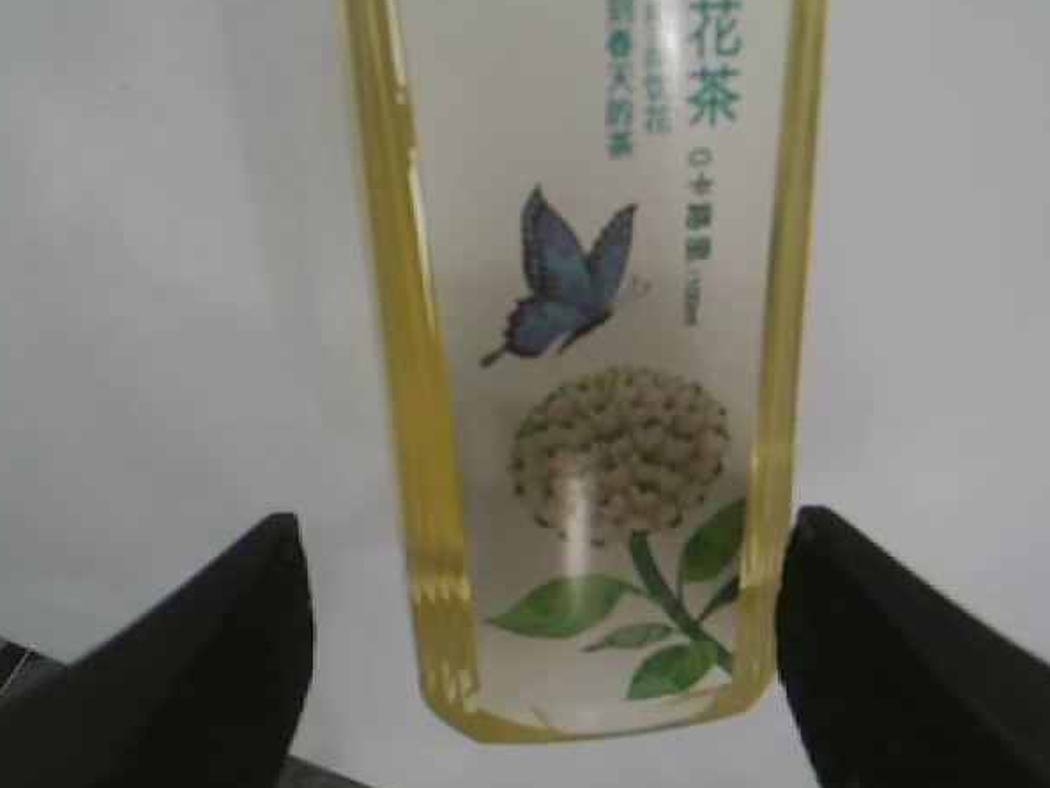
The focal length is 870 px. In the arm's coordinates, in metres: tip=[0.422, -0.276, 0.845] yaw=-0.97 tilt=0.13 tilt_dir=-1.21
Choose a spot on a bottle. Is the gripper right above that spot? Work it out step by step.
Bottle: at (589, 135)
Spot straight below the gripper: (543, 535)
Error right in the picture ≈ 0.005 m
Error up in the picture ≈ 0.056 m
Picture right, in the arm's axes = (cos(yaw), sin(yaw)) = (cos(-0.97), sin(-0.97)) = (0.565, -0.825)
Picture up, in the arm's axes = (-sin(yaw), cos(yaw)) = (0.825, 0.565)
Move = error right × picture right + error up × picture up = 0.005 × (0.565, -0.825) + 0.056 × (0.825, 0.565) = (0.049, 0.028) m
New position = tip + move = (0.422, -0.276) + (0.049, 0.028) = (0.471, -0.248) m
Length of the move = √(0.049² + 0.028²) = 0.056 m
Lined up (within 0.02 m)? 0.056 ≥ 0.02, so no
